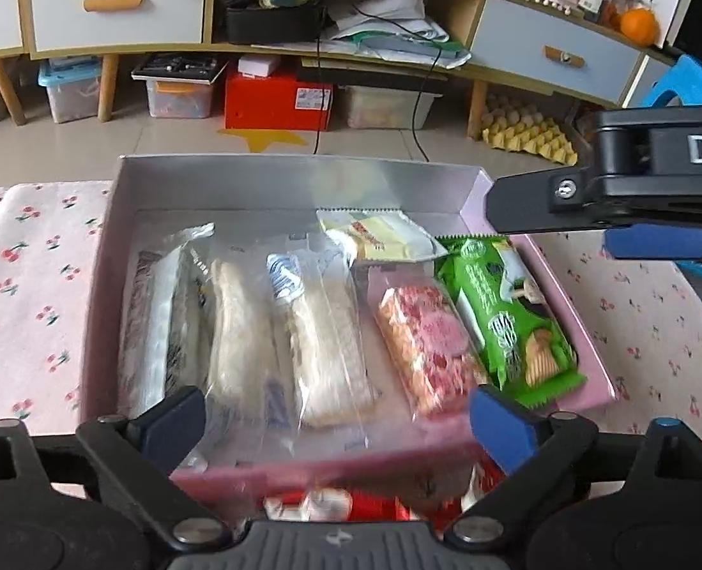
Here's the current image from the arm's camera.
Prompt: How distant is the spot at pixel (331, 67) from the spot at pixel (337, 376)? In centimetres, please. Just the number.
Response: 68.5

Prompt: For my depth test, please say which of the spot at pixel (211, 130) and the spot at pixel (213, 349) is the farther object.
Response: spot at pixel (211, 130)

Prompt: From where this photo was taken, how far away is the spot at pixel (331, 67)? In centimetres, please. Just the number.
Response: 73.5

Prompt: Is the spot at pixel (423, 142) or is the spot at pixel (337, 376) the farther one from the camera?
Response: spot at pixel (423, 142)

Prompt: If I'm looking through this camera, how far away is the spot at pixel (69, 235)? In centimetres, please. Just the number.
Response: 21.8

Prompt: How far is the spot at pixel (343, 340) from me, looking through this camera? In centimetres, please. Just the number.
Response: 18.8

